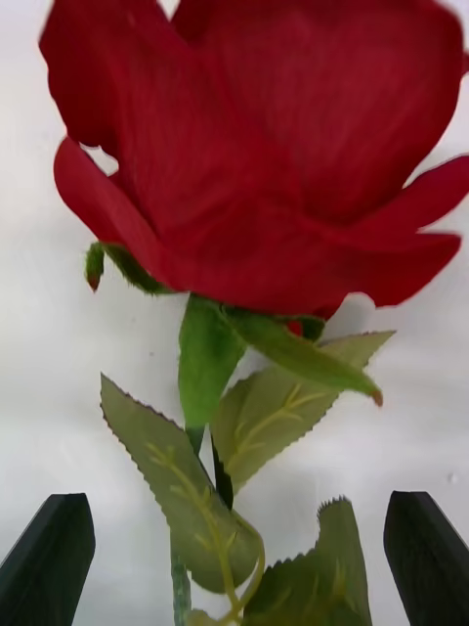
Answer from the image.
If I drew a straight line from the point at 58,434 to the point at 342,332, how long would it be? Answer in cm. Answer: Straight line: 10.4 cm.
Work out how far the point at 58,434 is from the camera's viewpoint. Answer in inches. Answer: It's about 5.4 in away.
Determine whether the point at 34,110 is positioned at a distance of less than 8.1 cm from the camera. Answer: No.
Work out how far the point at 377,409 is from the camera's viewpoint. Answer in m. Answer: Somewhere near 0.120 m.
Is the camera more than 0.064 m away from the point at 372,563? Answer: Yes.
